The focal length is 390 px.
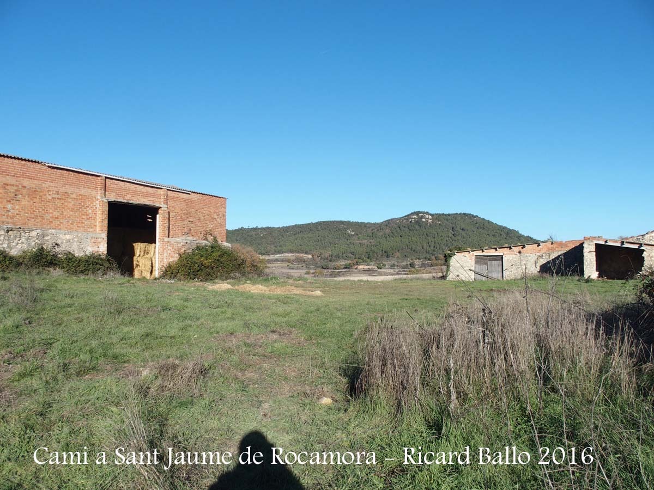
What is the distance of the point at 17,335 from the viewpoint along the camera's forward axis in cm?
596

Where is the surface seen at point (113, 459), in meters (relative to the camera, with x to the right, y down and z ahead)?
(-1.75, 1.76, 3.18)

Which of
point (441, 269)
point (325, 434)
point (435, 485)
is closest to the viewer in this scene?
point (435, 485)

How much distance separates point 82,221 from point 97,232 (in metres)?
0.80

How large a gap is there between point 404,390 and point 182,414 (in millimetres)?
2350

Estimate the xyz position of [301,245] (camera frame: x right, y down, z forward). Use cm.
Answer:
(-521, 5, 7788)

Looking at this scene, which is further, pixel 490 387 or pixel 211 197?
pixel 211 197

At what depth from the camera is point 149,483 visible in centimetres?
288

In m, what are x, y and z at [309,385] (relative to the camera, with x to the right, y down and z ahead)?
(-0.22, 1.84, 5.05)

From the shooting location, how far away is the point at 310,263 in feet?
193

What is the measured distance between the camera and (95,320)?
722 cm

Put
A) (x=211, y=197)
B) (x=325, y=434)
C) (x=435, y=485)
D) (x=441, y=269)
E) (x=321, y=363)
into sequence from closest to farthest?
1. (x=435, y=485)
2. (x=325, y=434)
3. (x=321, y=363)
4. (x=211, y=197)
5. (x=441, y=269)

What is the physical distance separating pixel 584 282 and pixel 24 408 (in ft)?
78.1

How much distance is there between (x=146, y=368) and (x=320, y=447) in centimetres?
282

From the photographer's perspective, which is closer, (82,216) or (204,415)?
(204,415)

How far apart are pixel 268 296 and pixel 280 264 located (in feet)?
138

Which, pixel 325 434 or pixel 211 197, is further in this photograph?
pixel 211 197

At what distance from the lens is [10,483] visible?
2.84 meters

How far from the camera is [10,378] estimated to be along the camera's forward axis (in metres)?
4.52

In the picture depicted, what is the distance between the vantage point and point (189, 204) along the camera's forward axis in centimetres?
2202

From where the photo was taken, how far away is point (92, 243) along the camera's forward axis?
17.8m

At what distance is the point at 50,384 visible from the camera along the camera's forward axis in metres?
4.48

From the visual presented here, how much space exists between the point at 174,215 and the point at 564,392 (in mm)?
20823
